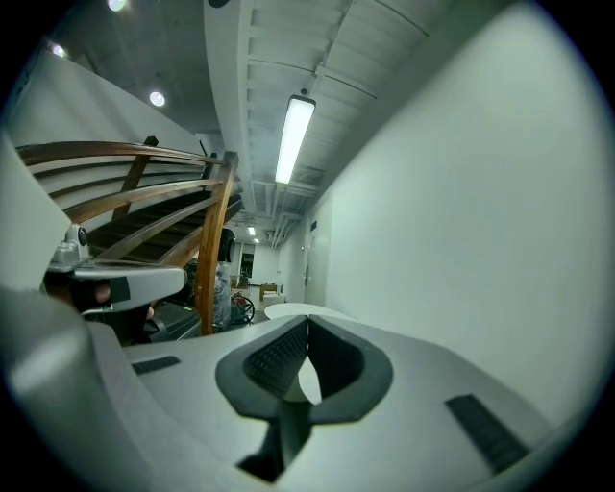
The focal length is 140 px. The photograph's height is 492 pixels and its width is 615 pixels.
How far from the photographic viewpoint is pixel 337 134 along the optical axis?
3.861ft

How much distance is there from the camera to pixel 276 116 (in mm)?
1029

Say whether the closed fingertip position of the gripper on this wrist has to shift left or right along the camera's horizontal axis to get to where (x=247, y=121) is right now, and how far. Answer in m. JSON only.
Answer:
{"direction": "left", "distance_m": 0.536}

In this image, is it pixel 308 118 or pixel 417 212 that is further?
pixel 308 118

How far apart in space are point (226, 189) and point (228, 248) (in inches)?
50.57

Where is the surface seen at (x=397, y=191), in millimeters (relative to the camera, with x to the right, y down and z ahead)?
(446, -265, 633)

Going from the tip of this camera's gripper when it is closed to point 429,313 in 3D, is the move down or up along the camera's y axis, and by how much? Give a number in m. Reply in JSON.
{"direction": "down", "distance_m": 0.208}

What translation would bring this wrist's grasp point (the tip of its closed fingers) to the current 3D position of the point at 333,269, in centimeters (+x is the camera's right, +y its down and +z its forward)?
(24.2, 16.5, 116.1)

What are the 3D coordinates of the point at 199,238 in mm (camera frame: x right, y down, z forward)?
(-901, -52, 1052)

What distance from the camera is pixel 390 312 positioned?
61.5 cm

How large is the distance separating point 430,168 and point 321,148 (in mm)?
1228

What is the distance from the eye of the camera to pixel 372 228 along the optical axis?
81.6 centimetres

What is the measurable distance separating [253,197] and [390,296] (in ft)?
7.454

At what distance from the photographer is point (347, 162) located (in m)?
1.139

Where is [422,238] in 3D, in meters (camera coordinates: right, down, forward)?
(0.463, -0.025, 0.498)

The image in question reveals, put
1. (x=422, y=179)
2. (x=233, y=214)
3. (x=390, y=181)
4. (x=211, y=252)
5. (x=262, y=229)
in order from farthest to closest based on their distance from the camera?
(x=262, y=229)
(x=233, y=214)
(x=211, y=252)
(x=390, y=181)
(x=422, y=179)

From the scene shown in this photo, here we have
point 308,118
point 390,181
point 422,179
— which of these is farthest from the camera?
point 308,118

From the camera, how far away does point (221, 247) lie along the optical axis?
2114 mm

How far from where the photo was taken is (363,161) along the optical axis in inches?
35.90

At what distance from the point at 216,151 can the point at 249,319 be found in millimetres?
3315

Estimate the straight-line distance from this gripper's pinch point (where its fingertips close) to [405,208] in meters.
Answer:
0.702

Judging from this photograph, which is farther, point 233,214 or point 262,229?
point 262,229

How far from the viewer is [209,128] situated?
178.6cm

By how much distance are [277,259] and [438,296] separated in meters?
4.653

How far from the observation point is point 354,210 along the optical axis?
1.019m

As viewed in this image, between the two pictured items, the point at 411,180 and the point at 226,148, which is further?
the point at 226,148

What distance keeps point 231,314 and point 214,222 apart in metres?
1.542
